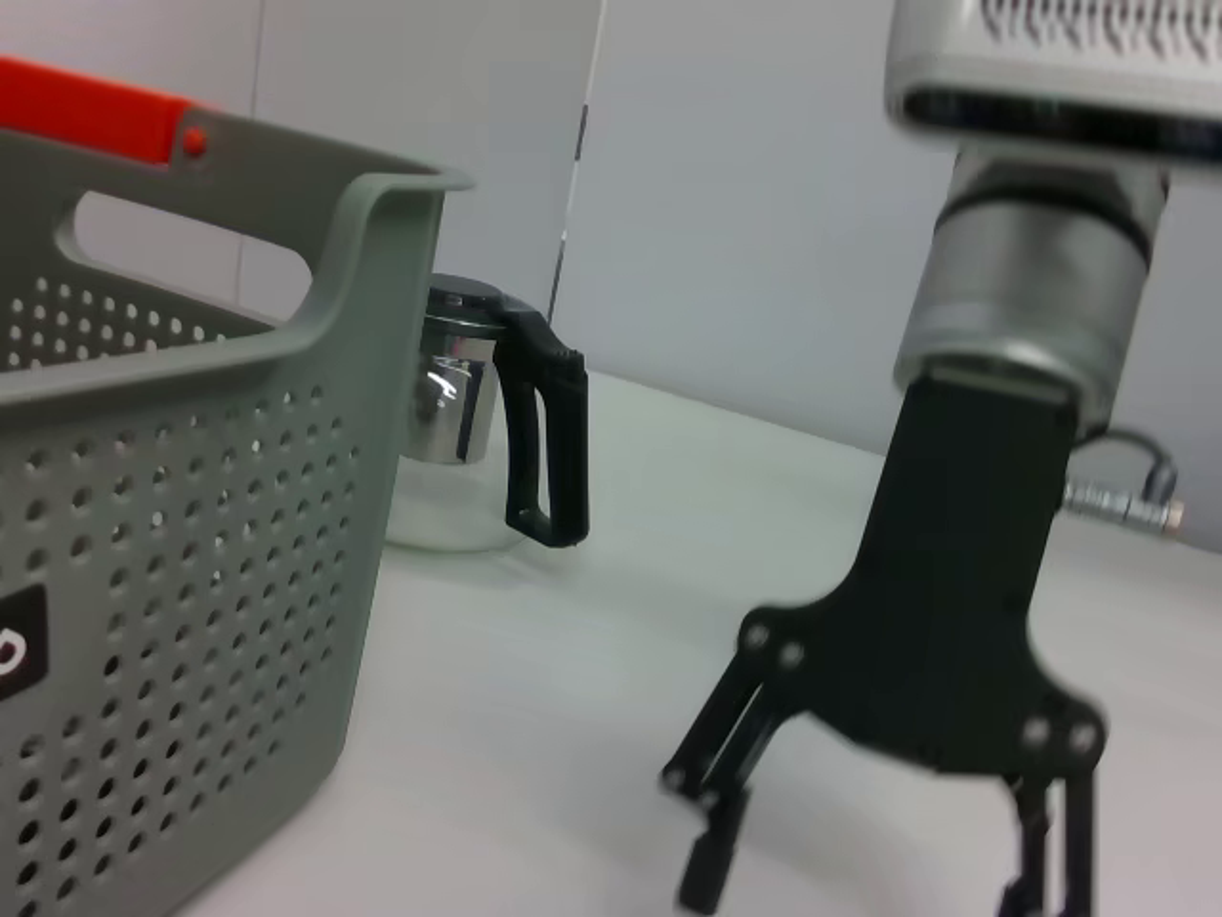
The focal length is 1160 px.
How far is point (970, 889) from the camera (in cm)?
38.6
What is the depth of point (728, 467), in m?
0.782
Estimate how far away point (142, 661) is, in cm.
25.7
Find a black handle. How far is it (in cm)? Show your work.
Pixel: (531, 358)
Opposite edges: (535, 310), (554, 548)
Span in pixels = sqrt((554 - 535)^2 + (548 - 310)^2) = 239 px
Physical span ≈ 11.0 cm
Distance from the camera = focal length * physical span / span in pixels = 1160 * 11.0 / 239 = 53.4 cm
